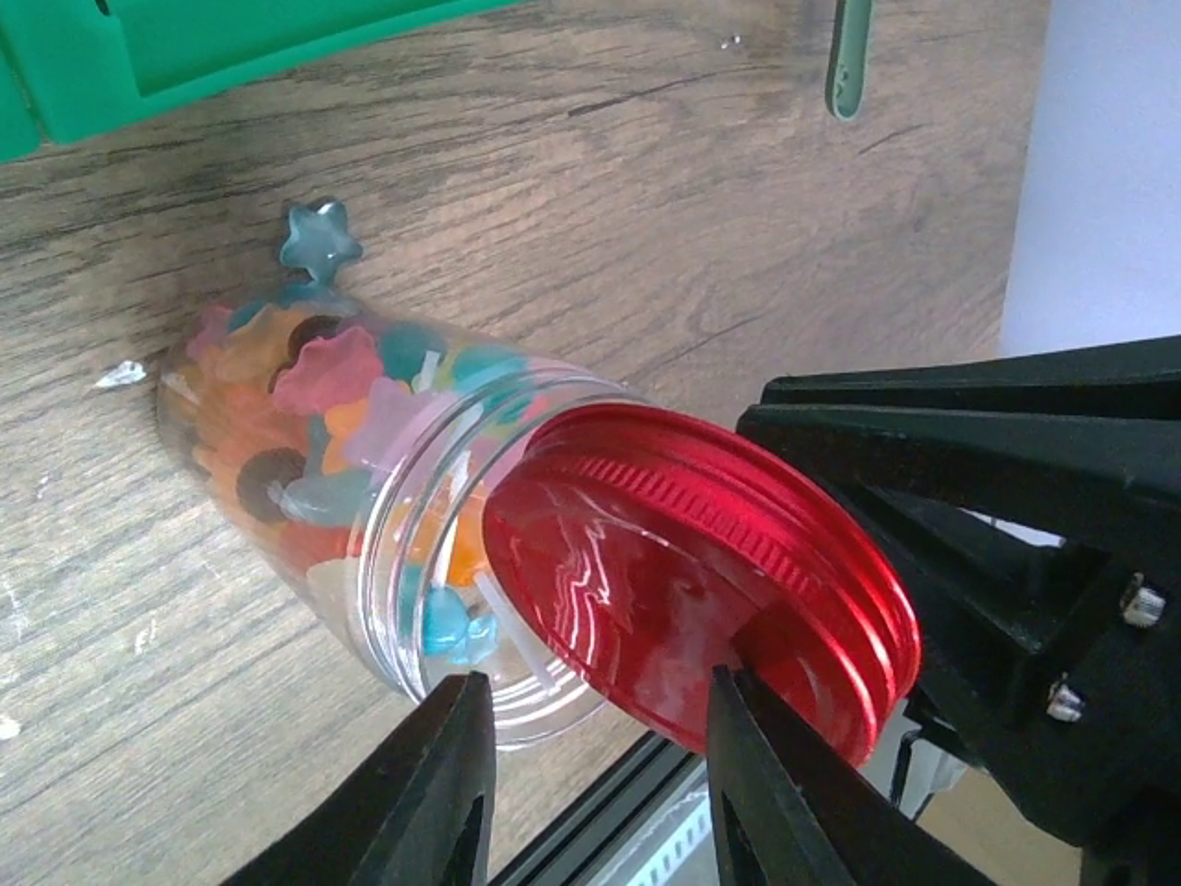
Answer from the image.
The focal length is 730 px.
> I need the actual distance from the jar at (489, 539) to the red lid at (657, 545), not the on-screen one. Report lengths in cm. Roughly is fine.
about 3 cm
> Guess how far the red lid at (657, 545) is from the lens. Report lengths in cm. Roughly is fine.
about 9 cm
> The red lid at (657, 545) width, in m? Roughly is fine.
about 0.05 m
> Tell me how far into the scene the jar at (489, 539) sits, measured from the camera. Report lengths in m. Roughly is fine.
about 0.11 m
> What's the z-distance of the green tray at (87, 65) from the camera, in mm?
about 114 mm
